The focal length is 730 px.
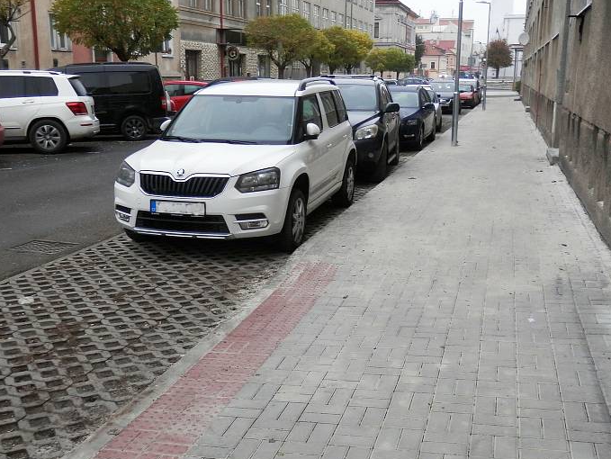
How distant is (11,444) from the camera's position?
3.92 m

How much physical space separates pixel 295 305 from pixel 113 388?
6.37 ft

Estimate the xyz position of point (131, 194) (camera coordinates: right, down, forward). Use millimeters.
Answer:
(-1836, -366, 7695)

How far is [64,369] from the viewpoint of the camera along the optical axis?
493 centimetres

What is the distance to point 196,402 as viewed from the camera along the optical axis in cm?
436

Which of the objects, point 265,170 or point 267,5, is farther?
point 267,5

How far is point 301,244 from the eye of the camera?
858 centimetres

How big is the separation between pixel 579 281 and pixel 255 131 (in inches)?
155

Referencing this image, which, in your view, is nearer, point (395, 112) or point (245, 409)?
point (245, 409)

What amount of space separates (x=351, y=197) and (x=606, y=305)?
17.7ft

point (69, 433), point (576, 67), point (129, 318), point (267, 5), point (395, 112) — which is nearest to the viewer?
point (69, 433)

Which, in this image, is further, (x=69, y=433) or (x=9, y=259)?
(x=9, y=259)

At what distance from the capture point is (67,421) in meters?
4.20

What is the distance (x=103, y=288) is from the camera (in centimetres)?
677

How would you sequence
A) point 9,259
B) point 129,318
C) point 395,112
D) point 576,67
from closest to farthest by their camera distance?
point 129,318
point 9,259
point 576,67
point 395,112

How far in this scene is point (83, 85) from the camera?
18548 millimetres

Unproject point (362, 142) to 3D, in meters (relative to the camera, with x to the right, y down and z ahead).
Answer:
(1.00, -1.54, 13.05)

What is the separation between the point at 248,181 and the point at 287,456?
4.25 m

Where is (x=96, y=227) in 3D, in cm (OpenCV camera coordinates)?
(-269, -3, 934)

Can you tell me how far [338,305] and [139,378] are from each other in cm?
196

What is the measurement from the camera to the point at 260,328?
5.63 metres

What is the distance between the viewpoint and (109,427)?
4.05 m

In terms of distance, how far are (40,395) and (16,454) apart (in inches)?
28.9
